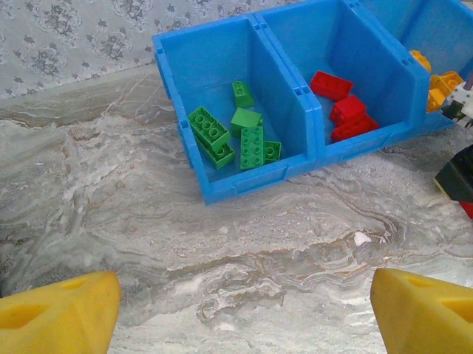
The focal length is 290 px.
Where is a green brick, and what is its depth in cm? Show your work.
Location: (208, 128)
Edges: (199, 138), (217, 120)
Apparent size = √((217 - 199)² + (138 - 120)²) = 25 px
Real size ≈ 3.6 cm
Distance from the camera = focal length · real size / apparent size = 290 · 3.6 / 25 = 41.8 cm
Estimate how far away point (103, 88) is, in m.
0.52
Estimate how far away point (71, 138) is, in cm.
46.3
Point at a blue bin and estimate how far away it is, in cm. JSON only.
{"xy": [273, 49], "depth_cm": 38.7}
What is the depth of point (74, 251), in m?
0.37
